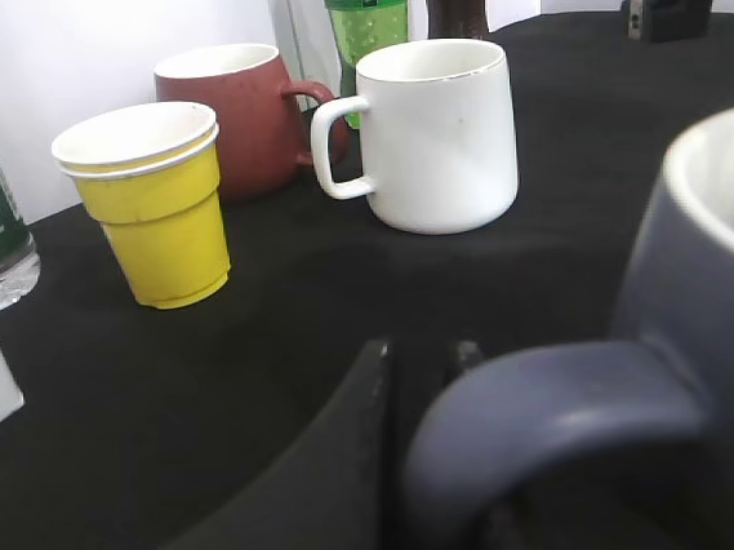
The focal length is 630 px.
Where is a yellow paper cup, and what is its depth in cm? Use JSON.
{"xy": [148, 202], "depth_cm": 27.6}
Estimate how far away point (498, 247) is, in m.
0.322
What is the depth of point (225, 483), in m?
0.210
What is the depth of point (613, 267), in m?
0.295
